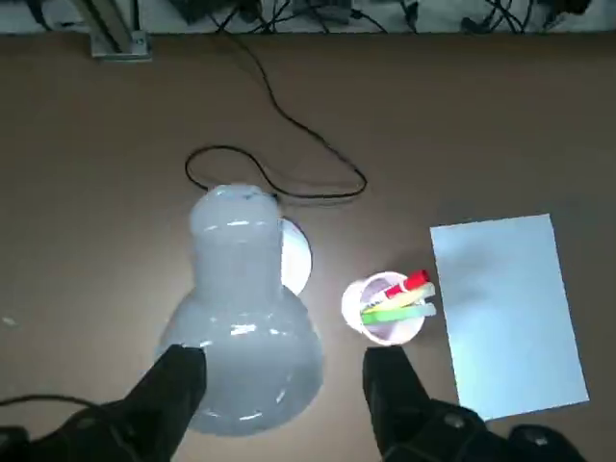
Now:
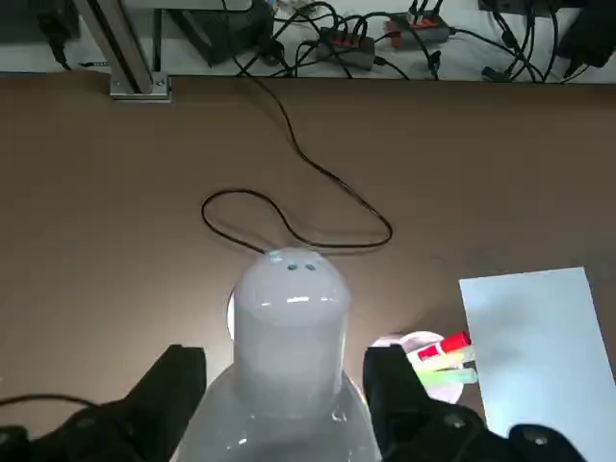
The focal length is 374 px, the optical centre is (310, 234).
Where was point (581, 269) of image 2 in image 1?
[547, 215]
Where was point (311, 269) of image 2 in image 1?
[247, 199]
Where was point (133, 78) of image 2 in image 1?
[111, 37]
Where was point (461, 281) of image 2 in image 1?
[432, 229]
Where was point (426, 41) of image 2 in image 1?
out of view
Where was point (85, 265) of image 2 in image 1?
[79, 219]
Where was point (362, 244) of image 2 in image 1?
[338, 196]
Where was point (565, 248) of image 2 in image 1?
[533, 197]
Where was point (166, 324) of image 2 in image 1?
[157, 272]
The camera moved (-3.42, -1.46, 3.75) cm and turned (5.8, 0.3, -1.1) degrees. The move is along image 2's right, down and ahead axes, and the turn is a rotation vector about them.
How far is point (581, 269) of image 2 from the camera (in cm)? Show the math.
Match in image 1: (547, 215)
Lens distortion: small
Without the rotation = (547, 215) rotated by (-5.8, -0.3, 1.1) degrees = (544, 257)
Disparity in x = 544 − 581 = -37 px
Pixels from centre = 544 − 310 = 234 px
Depth = (focal length × move right − pixels from centre × move ahead) ÷ disparity = (374 × (-3.42) − 234 × 3.75) ÷ (-37) = (-1279.08 − 877.5) ÷ (-37) = -2156.58 ÷ (-37) = 58.3 cm
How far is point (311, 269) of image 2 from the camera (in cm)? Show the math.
Match in image 1: (247, 199)
Lens distortion: small
Without the rotation = (247, 199) rotated by (-5.8, -0.3, 1.1) degrees = (246, 236)
Disparity in x = 246 − 311 = -65 px
Pixels from centre = 246 − 310 = -64 px
Depth = (focal length × move right − pixels from centre × move ahead) ÷ disparity = (374 × (-3.42) − (-64) × 3.75) ÷ (-65) = (-1279.08 − (-240)) ÷ (-65) = -1039.08 ÷ (-65) = 16.0 cm
